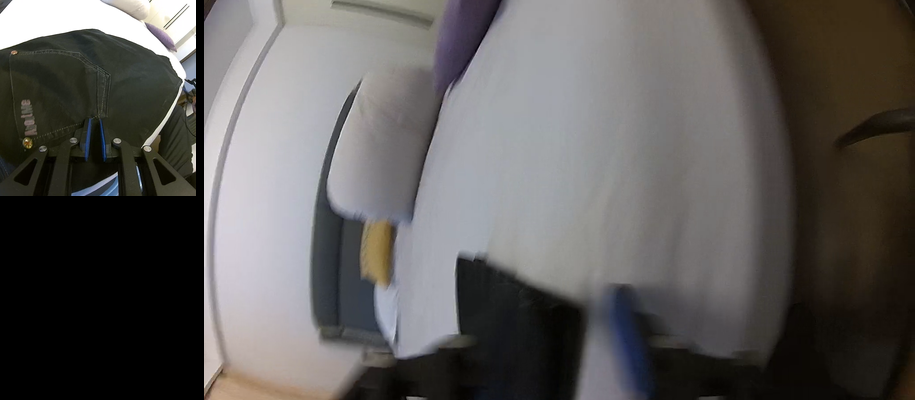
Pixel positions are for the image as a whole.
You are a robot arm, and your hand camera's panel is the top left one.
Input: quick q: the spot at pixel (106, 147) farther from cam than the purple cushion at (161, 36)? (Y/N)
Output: N
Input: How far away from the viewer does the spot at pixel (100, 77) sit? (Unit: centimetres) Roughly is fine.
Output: 15 centimetres
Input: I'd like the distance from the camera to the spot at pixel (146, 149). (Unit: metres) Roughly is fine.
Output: 0.06 metres
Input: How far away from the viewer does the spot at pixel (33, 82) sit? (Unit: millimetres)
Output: 101 millimetres
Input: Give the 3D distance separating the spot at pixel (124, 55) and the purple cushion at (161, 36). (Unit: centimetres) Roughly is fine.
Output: 80 centimetres
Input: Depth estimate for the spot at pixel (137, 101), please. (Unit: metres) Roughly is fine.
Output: 0.16 metres
